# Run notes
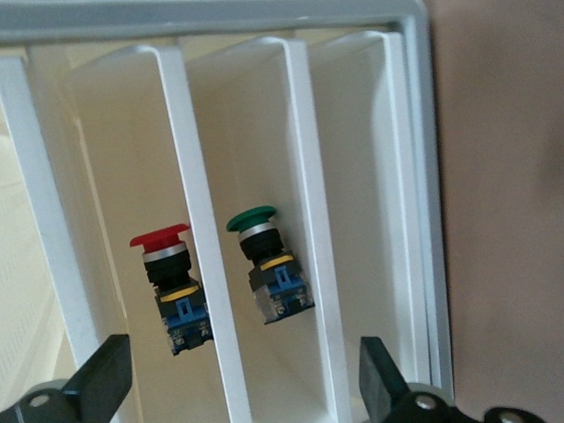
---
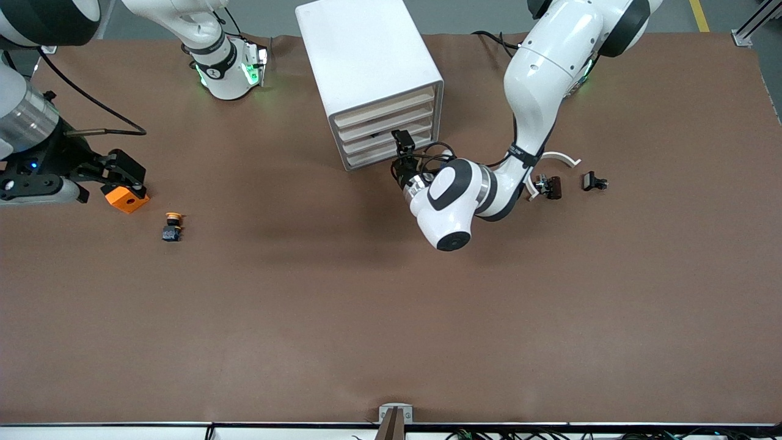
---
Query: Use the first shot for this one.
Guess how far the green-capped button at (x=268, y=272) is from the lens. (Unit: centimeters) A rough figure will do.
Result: 26 cm
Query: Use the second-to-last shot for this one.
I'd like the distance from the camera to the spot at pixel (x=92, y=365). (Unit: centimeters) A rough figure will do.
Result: 12 cm
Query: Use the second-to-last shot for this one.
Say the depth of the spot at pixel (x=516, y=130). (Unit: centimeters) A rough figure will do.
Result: 20 cm
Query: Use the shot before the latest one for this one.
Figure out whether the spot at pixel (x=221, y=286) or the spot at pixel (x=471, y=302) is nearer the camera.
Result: the spot at pixel (x=221, y=286)
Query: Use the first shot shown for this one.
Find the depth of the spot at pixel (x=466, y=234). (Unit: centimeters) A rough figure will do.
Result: 24 cm
